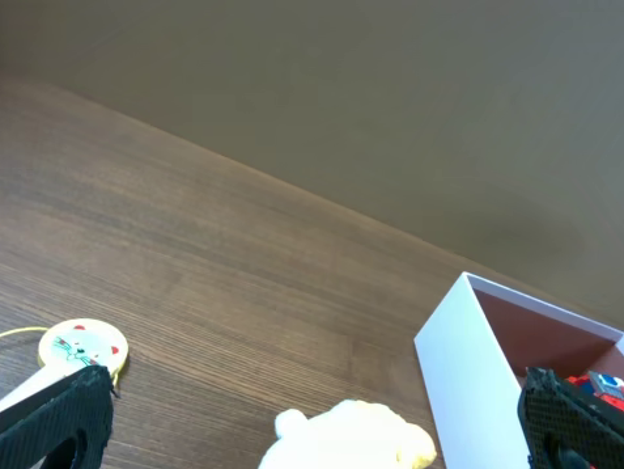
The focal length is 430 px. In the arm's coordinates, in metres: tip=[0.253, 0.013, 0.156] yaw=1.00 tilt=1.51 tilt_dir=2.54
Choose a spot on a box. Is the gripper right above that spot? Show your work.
Box: pixel (543, 333)
Going straight down, the gripper lands: below the picture
Error right in the picture ≈ 0.285 m
Error up in the picture ≈ 0.246 m
Picture right, in the arm's axes = (cos(yaw), sin(yaw)) = (cos(1.00), sin(1.00)) = (0.540, 0.841)
Picture up, in the arm's axes = (-sin(yaw), cos(yaw)) = (-0.841, 0.540)
Move = error right · picture right + error up · picture up = 0.285 · (0.540, 0.841) + 0.246 · (-0.841, 0.540) = (-0.053, 0.373) m
Goal = tip + move = (0.253, 0.013) + (-0.053, 0.373) = (0.200, 0.386) m
Length of the move = √((-0.053)² + 0.373²) = 0.377 m
Lined up (within 0.02 m)? 0.377 ≥ 0.02, so no
